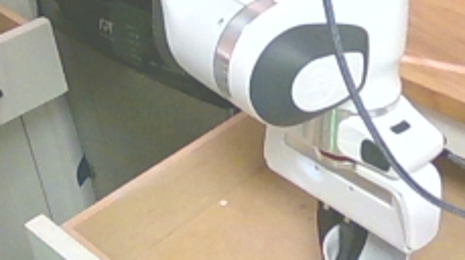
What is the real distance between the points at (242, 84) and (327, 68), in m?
0.065
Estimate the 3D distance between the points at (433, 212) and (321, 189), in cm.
11.9
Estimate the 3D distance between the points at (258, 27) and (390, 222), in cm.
22.4
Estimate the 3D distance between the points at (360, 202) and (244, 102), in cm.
17.5
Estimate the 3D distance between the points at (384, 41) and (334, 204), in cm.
18.3
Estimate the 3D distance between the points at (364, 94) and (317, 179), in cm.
12.8
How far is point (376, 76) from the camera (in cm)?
66.8
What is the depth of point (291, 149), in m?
0.773
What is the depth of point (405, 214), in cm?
67.9
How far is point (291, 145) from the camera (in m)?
0.775
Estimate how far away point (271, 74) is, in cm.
57.9
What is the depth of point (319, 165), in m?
0.749
